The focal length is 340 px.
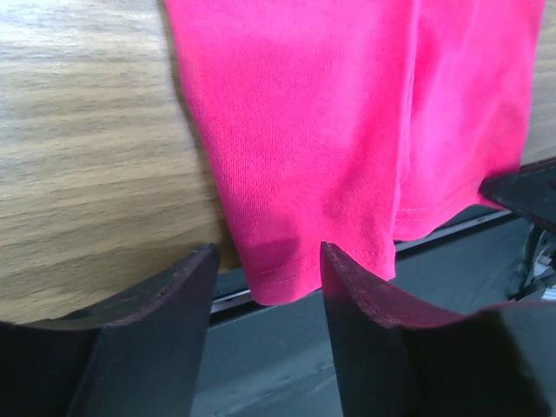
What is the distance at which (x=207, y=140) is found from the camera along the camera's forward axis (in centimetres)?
12.8

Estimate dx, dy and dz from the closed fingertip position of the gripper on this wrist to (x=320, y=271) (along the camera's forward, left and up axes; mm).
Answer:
(14, -25, -12)

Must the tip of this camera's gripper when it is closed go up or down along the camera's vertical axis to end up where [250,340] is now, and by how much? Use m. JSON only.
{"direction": "down", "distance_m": 0.051}

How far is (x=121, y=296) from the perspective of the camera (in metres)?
0.09

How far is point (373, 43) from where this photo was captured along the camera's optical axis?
0.14m

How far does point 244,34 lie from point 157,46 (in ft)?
0.10

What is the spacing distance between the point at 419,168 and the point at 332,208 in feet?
0.17

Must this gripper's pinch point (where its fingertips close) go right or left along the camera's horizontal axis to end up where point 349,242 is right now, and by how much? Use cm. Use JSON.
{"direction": "right", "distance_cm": 3.9}

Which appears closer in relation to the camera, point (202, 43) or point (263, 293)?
point (202, 43)

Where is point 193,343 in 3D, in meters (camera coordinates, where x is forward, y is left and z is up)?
(0.116, 0.030, -0.045)

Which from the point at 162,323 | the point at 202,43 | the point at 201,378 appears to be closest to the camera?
the point at 162,323

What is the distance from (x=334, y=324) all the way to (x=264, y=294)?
0.04 metres

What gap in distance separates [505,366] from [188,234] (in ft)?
0.41

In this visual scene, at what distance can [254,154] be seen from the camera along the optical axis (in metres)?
0.13

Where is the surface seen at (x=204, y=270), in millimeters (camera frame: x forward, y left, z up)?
(132, 30, -22)

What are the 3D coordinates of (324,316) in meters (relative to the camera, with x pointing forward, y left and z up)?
(0.201, -0.026, -0.061)

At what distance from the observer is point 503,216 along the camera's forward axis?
10.35 inches

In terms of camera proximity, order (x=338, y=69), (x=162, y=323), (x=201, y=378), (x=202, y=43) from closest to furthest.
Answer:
(x=162, y=323), (x=202, y=43), (x=338, y=69), (x=201, y=378)

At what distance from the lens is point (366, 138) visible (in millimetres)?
154

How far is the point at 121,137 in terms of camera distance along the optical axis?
117mm

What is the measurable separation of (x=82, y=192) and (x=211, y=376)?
0.11 meters

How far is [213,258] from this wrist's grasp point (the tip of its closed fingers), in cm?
2.3

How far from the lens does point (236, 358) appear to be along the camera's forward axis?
18.0cm

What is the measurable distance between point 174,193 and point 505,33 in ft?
0.63

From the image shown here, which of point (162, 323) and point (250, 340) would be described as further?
point (250, 340)

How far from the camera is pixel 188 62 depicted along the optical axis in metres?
0.12
